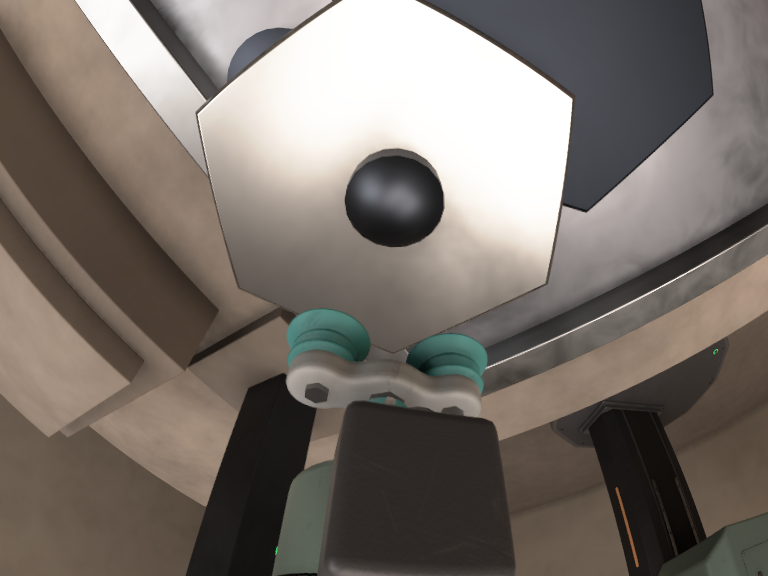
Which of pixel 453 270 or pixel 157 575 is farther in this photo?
pixel 157 575

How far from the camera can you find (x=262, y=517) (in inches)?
11.23

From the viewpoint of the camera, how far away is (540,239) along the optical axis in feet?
0.786

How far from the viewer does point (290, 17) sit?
0.220 m

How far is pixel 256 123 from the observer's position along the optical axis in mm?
206

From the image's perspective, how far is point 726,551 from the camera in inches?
14.47

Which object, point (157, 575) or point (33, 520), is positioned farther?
point (157, 575)

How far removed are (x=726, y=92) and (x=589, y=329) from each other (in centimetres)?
25.4

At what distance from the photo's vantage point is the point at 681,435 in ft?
4.722

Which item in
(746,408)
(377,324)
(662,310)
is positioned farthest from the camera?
(746,408)

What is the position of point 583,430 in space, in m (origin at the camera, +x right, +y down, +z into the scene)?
(0.551, 0.394, 0.943)

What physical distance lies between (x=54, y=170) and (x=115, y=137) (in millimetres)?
65

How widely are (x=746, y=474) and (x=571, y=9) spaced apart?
2.192 metres

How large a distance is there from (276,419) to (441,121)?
1.000ft

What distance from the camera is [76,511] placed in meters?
1.233

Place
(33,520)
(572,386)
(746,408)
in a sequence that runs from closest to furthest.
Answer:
1. (572,386)
2. (33,520)
3. (746,408)

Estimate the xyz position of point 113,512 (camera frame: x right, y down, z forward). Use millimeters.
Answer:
(-1341, 1113, 1402)

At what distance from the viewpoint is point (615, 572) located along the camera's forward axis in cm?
128.2

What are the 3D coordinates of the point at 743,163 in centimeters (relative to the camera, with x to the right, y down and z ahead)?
(33.3, -11.5, 24.4)

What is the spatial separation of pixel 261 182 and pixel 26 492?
197.9cm

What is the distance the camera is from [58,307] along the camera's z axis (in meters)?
0.247

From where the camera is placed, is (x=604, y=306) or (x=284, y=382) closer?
(x=604, y=306)

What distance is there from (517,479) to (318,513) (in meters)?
1.861
